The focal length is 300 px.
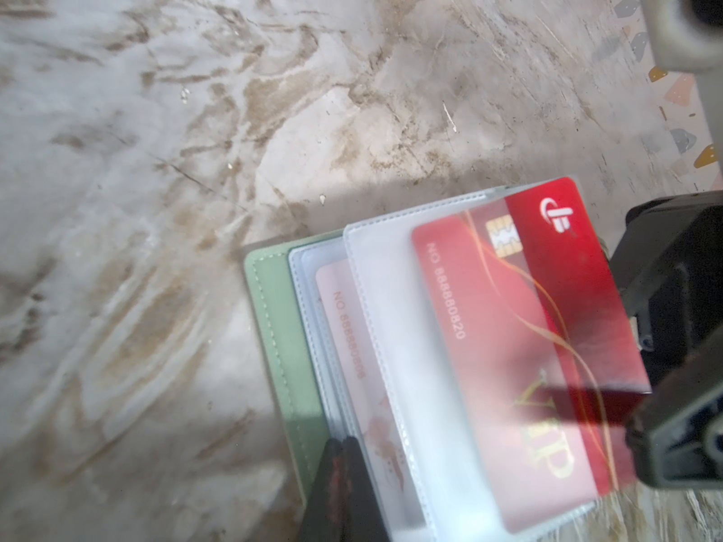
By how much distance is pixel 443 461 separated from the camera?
0.08 meters

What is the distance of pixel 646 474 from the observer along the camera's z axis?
0.227 feet

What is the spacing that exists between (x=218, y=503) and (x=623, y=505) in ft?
0.71

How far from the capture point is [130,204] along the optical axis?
0.09 m

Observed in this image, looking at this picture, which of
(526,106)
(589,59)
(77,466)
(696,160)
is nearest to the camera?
(77,466)

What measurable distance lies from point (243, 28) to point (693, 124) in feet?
2.23

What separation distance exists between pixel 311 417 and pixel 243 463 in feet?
0.07

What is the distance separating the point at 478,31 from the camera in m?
0.24

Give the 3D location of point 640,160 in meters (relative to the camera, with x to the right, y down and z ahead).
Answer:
(0.301, -0.111, 0.361)

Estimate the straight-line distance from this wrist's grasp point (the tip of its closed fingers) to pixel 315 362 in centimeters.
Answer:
2.9

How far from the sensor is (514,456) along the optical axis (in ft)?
0.27

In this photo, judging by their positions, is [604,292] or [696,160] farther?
[696,160]

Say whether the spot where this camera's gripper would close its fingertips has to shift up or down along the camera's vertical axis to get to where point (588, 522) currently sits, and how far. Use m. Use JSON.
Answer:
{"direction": "down", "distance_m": 0.062}

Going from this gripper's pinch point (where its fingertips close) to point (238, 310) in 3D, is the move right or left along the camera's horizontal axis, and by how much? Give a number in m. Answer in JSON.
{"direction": "left", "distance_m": 0.032}

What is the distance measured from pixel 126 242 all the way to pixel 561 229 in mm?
129

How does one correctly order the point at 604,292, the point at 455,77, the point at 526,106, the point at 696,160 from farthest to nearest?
the point at 696,160
the point at 526,106
the point at 455,77
the point at 604,292

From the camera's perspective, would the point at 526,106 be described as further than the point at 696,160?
No

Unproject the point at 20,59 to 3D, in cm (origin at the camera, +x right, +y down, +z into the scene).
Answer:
(-9.8, -5.7, 8.4)

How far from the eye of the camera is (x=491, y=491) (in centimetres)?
8.0

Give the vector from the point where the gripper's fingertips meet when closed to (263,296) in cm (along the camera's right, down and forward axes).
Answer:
(-2.5, -4.7, 0.5)

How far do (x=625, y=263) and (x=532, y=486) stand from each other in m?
0.08

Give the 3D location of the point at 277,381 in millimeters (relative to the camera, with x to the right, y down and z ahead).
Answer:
(-27, 33, 93)

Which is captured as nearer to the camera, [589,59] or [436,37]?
[436,37]

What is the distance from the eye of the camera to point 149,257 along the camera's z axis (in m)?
0.09

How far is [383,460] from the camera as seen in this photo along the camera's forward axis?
0.09 meters

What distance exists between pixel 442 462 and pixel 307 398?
0.04 m

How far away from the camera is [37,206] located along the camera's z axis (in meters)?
0.08
